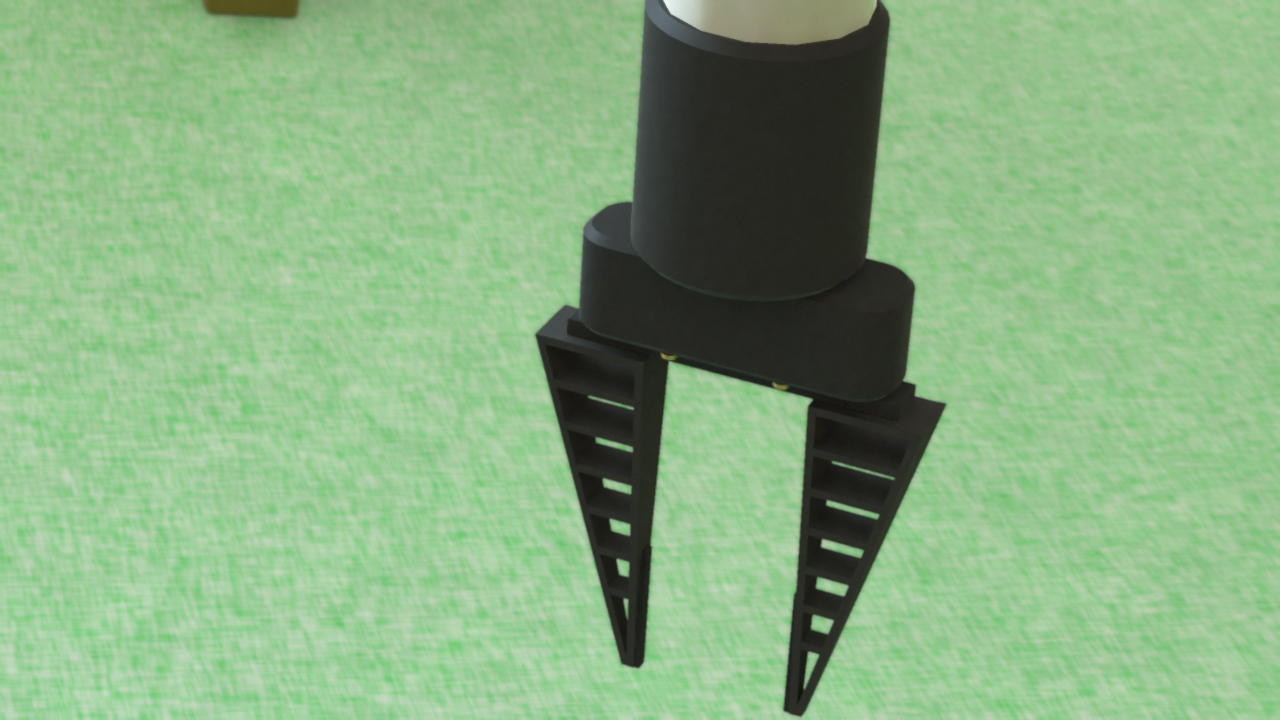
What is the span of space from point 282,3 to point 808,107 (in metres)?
2.765

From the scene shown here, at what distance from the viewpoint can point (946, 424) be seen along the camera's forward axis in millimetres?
3044

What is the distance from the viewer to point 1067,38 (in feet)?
13.048

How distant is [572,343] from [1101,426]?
2132 millimetres

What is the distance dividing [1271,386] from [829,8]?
7.778 ft

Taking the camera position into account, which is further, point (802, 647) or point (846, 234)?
point (802, 647)

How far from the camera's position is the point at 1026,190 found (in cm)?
355.1

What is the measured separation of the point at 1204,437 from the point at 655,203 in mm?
2214

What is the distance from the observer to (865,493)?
991 millimetres

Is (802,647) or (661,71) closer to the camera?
(661,71)

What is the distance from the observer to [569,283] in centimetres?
317.9

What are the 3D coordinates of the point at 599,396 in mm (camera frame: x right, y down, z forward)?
(-12, 10, 1006)

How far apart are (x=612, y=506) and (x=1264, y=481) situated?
6.851 feet

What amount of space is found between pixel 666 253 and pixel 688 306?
0.093 ft

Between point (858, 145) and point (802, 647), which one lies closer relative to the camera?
point (858, 145)

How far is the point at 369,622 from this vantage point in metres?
2.594

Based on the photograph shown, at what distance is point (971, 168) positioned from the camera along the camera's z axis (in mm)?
3581

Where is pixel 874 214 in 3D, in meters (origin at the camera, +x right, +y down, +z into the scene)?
(0.229, -0.142, 3.434)

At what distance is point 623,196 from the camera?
132.88 inches

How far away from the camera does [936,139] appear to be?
3.637 metres

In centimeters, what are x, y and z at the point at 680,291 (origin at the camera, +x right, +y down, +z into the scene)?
(1.1, -1.9, 97.3)
